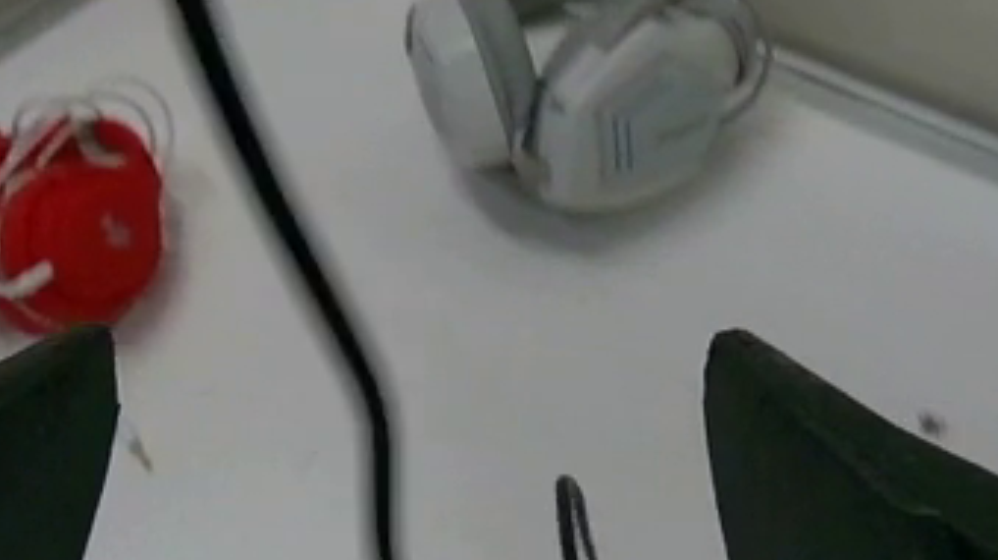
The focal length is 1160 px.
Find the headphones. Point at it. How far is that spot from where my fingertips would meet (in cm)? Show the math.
Where the fingertips would meet: pixel (404, 355), depth ≈ 14.9 cm
Headphones: pixel (663, 54), depth ≈ 53.2 cm
Ahead = object depth - fingertip depth = 53.2 - 14.9 = 38.3 cm
Right of the fingertips ≈ 10.4 cm
Down from the fingertips ≈ -8.9 cm
Total distance = √(ahead² + right² + down²) = √(38.3² + 10.4² + (-8.9)²) = 40.7 cm
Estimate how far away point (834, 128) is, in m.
0.60
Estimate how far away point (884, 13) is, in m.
0.61
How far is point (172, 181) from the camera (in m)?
0.64
